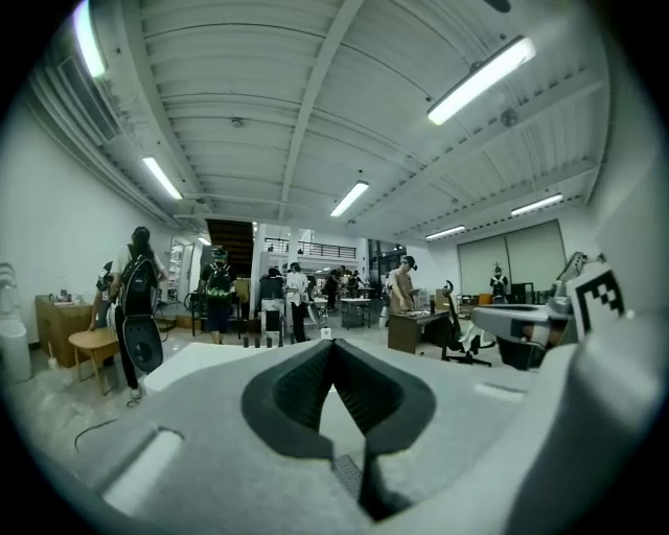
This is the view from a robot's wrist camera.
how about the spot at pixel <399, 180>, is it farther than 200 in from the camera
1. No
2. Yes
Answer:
1
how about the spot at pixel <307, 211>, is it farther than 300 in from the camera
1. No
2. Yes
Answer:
1
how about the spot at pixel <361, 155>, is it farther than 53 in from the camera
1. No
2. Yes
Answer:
2
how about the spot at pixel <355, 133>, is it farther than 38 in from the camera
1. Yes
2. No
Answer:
1
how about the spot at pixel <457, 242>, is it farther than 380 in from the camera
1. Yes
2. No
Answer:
2
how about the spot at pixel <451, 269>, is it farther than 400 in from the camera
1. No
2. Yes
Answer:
1
